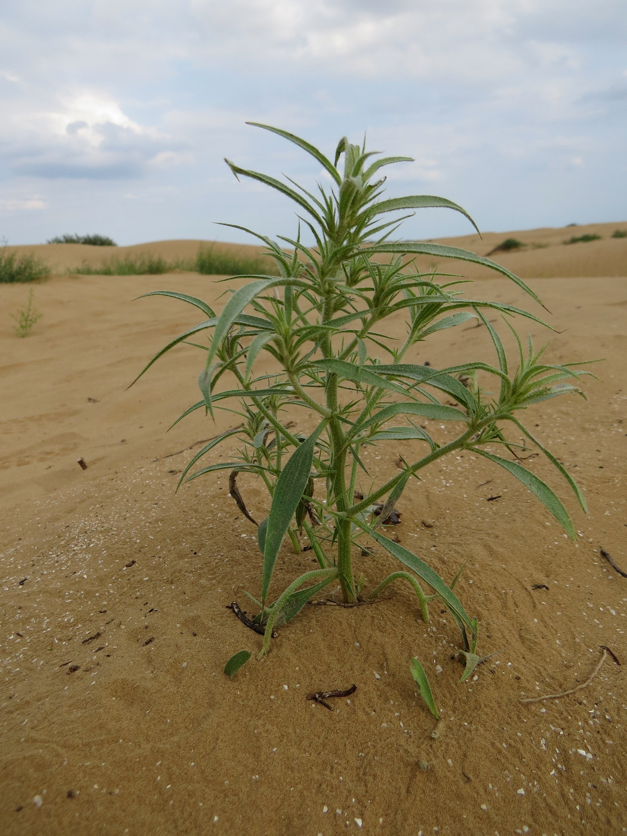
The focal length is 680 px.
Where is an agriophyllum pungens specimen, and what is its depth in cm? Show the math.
Pixel: (355, 382)
Endpoints: (342, 140), (367, 595)
Span in pixels = sqrt((367 - 342)^2 + (595 - 140)^2) = 456 px
True span: about 30.5 cm
Depth = focal length * true span / span in pixels = 680 * 30.5 / 456 = 45.5 cm
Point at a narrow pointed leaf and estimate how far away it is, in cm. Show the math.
Pixel: (286, 503)
Endpoints: (261, 600), (323, 421)
Span in pixels = sqrt((323 - 261)^2 + (600 - 421)^2) = 189 px
True span: about 11.5 cm
Depth = focal length * true span / span in pixels = 680 * 11.5 / 189 = 41.4 cm
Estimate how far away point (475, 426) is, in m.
0.435
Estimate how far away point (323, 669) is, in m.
0.494
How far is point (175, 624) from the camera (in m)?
0.551
